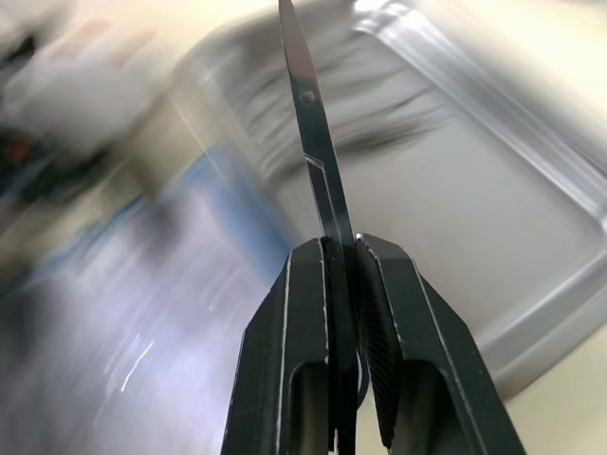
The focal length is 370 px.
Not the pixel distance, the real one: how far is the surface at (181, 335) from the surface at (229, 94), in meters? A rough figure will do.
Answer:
0.18 meters
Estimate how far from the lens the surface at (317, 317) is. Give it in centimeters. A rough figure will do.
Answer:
6 centimeters
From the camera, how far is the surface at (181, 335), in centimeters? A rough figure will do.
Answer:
19 centimeters
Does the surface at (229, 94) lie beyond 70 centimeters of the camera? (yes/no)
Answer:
no
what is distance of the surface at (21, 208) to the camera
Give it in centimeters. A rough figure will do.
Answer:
22 centimeters
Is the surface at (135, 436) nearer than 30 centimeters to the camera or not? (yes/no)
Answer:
yes
